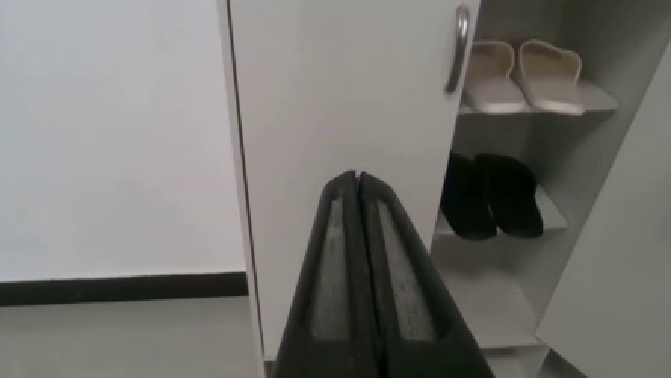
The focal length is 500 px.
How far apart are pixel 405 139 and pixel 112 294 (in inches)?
29.59

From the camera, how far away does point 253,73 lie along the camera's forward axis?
475 millimetres

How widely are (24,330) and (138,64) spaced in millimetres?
616

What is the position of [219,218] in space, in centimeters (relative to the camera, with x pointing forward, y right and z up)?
(93.0, -22.1, -5.6)

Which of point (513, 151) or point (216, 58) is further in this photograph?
point (513, 151)

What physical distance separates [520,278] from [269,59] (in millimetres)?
675

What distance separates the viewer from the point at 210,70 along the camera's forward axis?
75.7 cm

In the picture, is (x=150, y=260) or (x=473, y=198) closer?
(x=473, y=198)

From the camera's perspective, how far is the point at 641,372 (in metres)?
0.708

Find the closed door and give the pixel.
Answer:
[349,99]

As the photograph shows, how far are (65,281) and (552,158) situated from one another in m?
0.941

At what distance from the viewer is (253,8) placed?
1.447 ft

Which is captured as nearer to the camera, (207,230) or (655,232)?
(655,232)

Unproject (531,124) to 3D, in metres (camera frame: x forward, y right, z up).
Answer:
(0.883, 0.342, 0.112)

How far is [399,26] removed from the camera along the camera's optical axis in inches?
18.76

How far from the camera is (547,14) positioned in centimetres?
77.9

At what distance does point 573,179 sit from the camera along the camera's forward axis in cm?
75.1

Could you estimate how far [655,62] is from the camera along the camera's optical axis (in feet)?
1.907
